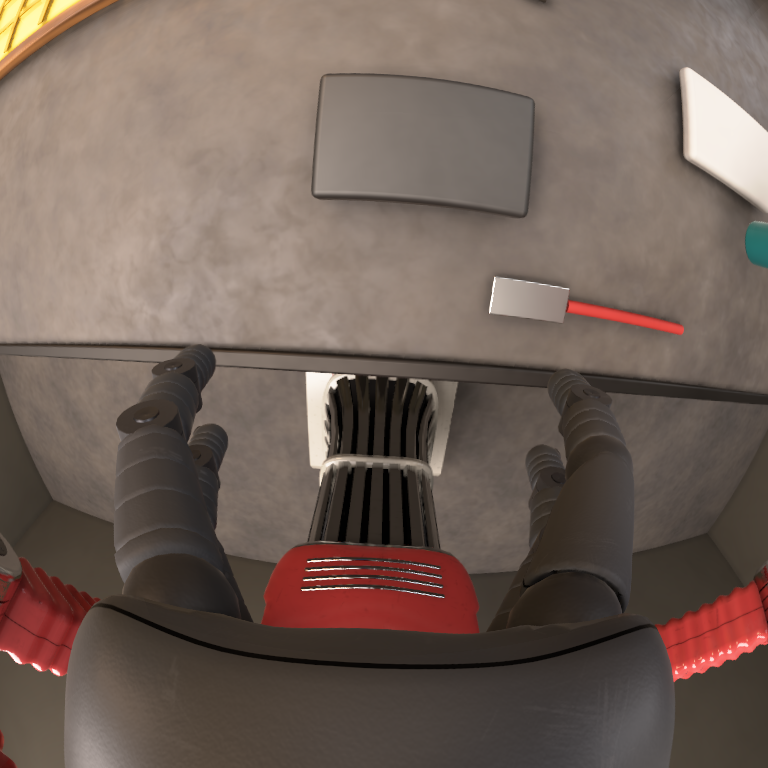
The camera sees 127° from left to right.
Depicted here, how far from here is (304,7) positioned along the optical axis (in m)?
0.22

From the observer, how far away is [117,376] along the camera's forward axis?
1226 mm

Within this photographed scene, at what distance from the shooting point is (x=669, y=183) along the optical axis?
0.30 m

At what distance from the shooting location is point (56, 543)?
54.02 inches

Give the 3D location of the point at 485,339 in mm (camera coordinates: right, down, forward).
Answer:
(122, -54, 403)

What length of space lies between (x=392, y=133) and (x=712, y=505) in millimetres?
2988

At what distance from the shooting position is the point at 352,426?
0.85 metres

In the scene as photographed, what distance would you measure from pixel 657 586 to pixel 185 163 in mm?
2787

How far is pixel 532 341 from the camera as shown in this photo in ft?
1.32

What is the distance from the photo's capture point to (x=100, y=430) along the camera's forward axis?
1358mm

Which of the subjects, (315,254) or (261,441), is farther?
(261,441)

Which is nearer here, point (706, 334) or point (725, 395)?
point (706, 334)

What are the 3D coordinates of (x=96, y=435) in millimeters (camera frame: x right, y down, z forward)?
(-1521, 272, 1374)

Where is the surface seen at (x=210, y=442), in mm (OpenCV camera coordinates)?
(-71, 24, 127)

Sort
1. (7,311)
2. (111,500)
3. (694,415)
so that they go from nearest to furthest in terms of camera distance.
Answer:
1. (7,311)
2. (694,415)
3. (111,500)

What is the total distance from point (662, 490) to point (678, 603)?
0.82 m

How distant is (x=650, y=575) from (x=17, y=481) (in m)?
4.31

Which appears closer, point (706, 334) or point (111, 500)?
point (706, 334)

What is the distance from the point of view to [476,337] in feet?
1.32

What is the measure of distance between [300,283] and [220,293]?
10.4cm

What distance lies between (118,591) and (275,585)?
177.5 cm

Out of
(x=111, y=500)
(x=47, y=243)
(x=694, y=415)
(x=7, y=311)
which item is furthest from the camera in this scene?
(x=111, y=500)

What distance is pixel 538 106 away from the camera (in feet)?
0.91
